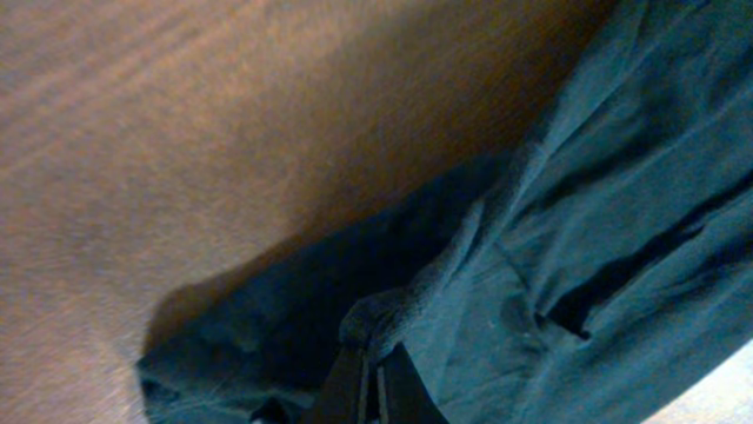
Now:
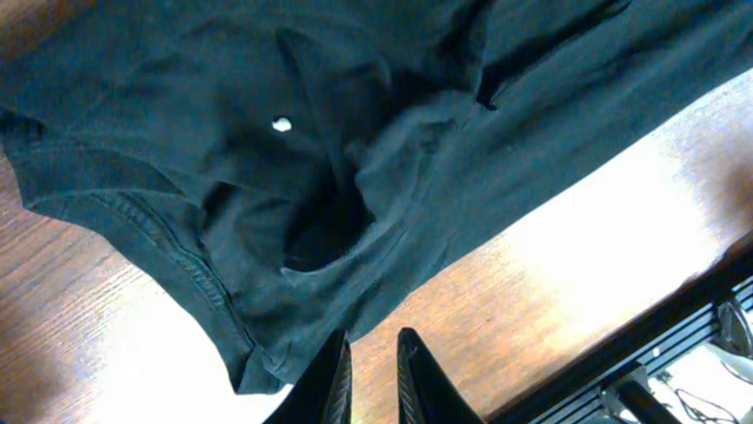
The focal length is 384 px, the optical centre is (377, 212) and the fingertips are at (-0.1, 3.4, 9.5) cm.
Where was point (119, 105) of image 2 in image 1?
[250, 372]
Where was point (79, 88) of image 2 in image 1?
[217, 361]
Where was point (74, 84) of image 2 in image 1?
[211, 357]
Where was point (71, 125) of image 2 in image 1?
[208, 394]
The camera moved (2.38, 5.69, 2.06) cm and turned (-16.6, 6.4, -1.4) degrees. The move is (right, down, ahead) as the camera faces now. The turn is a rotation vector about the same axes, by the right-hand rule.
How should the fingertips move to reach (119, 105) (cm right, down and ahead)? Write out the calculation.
Same point in image 1: (250, 372)
Lens distortion: small
With the camera's turn undone = (250, 372) rotated by (16.6, -6.4, 1.4) degrees = (209, 253)
Disparity in y = 253 - 105 = 148 px
Pixels from centre = 253 - 212 = 41 px
Depth = (focal length · move down - pixels from centre · move ahead) / disparity = (384 · 5.69 - 41 · 2.06) / 148 = (2184.96 - 84.46) / 148 = 2100.5 / 148 = 14.2 cm
Right of the camera ≈ -9.7 cm
Down from the camera ≈ -4.0 cm
Offset = (right, down, depth) - fingertips = (-9.7, -4.0, 14.2) - (-0.1, 3.4, 9.5) = (-9.6, -7.4, 4.7) cm
Between the fingers? no
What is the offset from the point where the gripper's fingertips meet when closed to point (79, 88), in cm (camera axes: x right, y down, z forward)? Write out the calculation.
Same point in image 1: (217, 361)
Lens distortion: small
With the camera's turn undone = (217, 361) rotated by (16.6, -6.4, 1.4) degrees = (174, 243)
Disparity in y = 243 - 88 = 155 px
Pixels from centre = 243 - 212 = 31 px
Depth = (focal length · move down - pixels from centre · move ahead) / disparity = (384 · 5.69 - 31 · 2.06) / 155 = (2184.96 - 63.86) / 155 = 2121.1 / 155 = 13.7 cm
Right of the camera ≈ -10.8 cm
Down from the camera ≈ -4.5 cm
Offset = (right, down, depth) - fingertips = (-10.8, -4.5, 13.7) - (-0.1, 3.4, 9.5) = (-10.7, -7.9, 4.2) cm
Between the fingers? no
